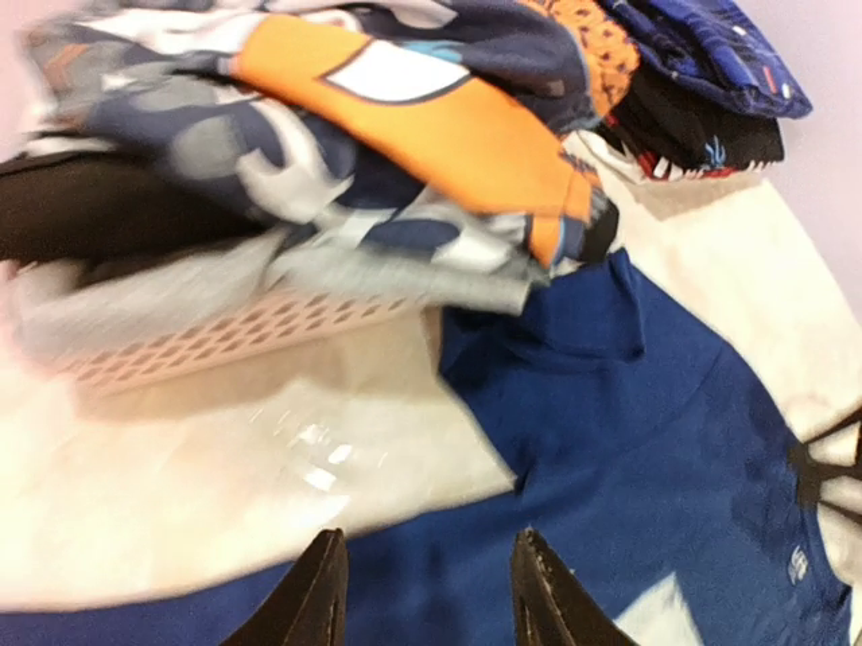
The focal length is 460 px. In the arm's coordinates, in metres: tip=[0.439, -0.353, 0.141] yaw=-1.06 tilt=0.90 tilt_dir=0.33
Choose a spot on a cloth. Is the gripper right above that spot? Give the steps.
Cloth: pixel (70, 205)
Going straight down, the gripper lands at: (370, 535)
Error right in the image ≈ -0.118 m
Error up in the image ≈ 0.089 m
Image right, in the arm's axes = (cos(yaw), sin(yaw)) = (cos(-1.06), sin(-1.06)) = (0.489, -0.872)
Image up, in the arm's axes = (-sin(yaw), cos(yaw)) = (0.872, 0.489)
Move = error right × image right + error up × image up = -0.118 × (0.489, -0.872) + 0.089 × (0.872, 0.489) = (0.020, 0.146) m
Goal = tip + move = (0.439, -0.353) + (0.020, 0.146) = (0.459, -0.207) m
Length of the move = √(0.020² + 0.146²) = 0.147 m
Lined up (within 0.02 m)? 0.147 ≥ 0.02, so no
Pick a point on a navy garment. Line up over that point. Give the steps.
Navy garment: pixel (641, 436)
Going straight down, the gripper lands at: (370, 535)
Error right in the image ≈ 0.169 m
Error up in the image ≈ 0.053 m
Image right, in the arm's axes = (cos(yaw), sin(yaw)) = (cos(-1.06), sin(-1.06)) = (0.489, -0.872)
Image up, in the arm's axes = (-sin(yaw), cos(yaw)) = (0.872, 0.489)
Move = error right × image right + error up × image up = 0.169 × (0.489, -0.872) + 0.053 × (0.872, 0.489) = (0.129, -0.121) m
Goal = tip + move = (0.439, -0.353) + (0.129, -0.121) = (0.568, -0.474) m
Length of the move = √(0.129² + (-0.121)²) = 0.177 m
Already lined up (within 0.02 m)? 0.177 ≥ 0.02, so no
